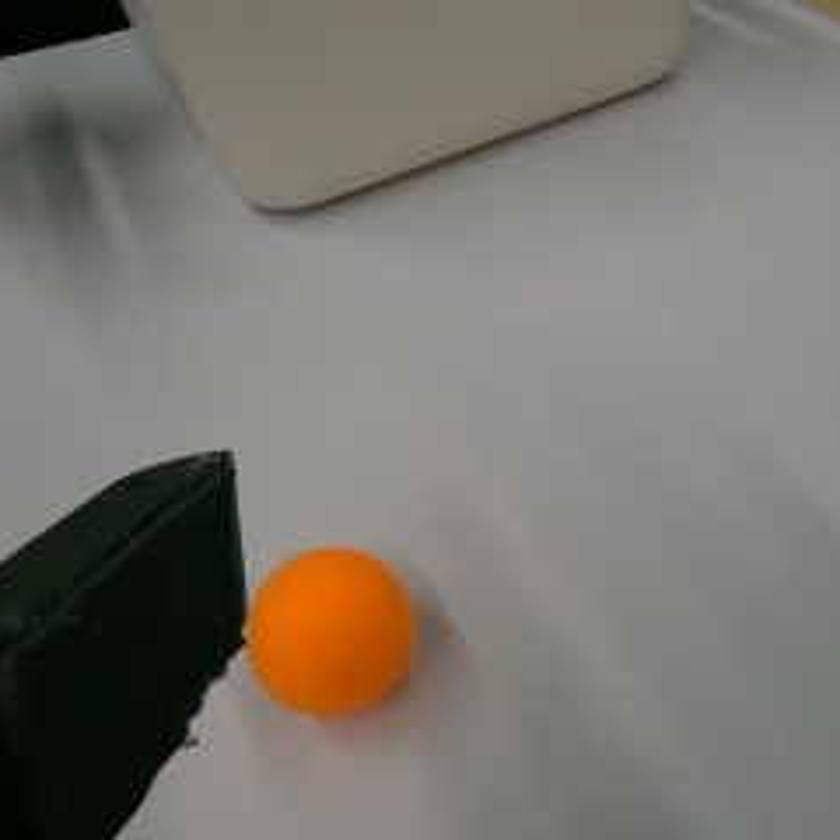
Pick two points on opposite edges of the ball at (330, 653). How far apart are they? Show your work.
Actual span: about 3.8 cm
Endpoints: (330, 547), (330, 715)
Span in pixels = 715 - 547 = 168 px
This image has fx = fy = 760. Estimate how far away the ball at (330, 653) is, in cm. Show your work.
Distance = focal length * actual span / span in pixels = 760 * 3.8 / 168 = 17.2 cm
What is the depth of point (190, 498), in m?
0.078
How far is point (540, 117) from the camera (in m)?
0.361
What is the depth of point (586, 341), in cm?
27.6
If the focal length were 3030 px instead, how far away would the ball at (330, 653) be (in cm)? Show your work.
Distance = focal length * actual span / span in pixels = 3030 * 3.8 / 168 = 68.5 cm
